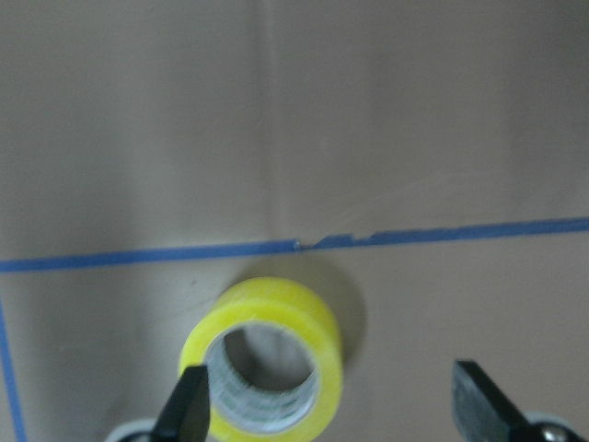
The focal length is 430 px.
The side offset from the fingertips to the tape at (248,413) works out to 5 centimetres left.
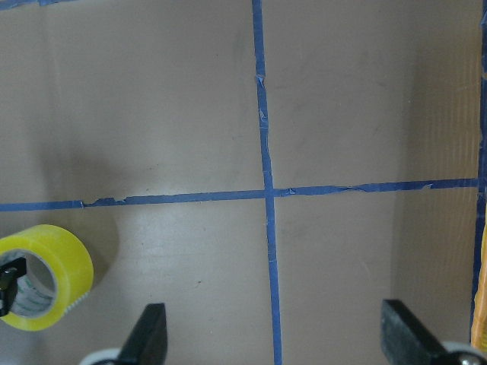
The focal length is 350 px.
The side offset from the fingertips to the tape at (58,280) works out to 21 centimetres left.
